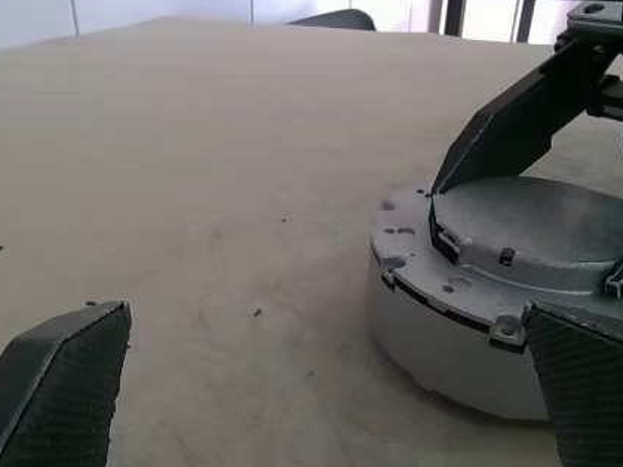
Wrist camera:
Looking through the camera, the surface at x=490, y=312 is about 13.8 cm away.
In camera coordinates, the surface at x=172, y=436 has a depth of 14.1 cm.
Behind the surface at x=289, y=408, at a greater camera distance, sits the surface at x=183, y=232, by 9.1 cm.
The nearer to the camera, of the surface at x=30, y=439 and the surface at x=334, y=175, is the surface at x=30, y=439.
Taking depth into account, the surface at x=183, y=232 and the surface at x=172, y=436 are 11.5 cm apart.
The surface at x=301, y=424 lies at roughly 14.6 cm from the camera.
